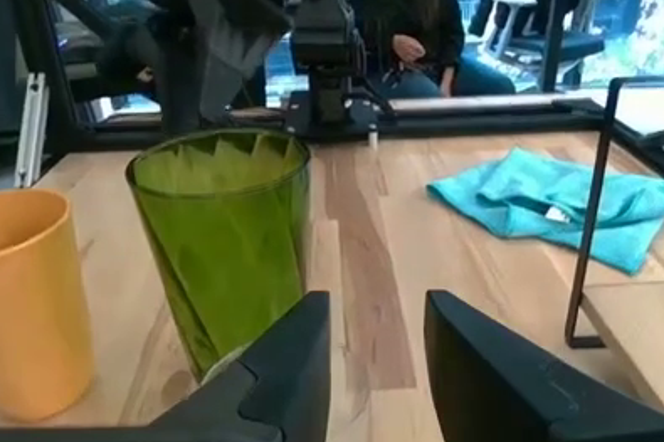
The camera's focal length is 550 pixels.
### What forward distance along the approach axis separates the fingertips from the orange cup (cm)? Leave out the unit.
14.6

### What forward distance along the approach axis separates the fingertips from the green tumbler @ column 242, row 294 (cm)? Leave out the unit.
13.8

### For alignment with the orange cup, would you move the gripper left or right?
left

### How much do the fingers need to go left or right to get in line with the green tumbler (cm)?
left: 5.3

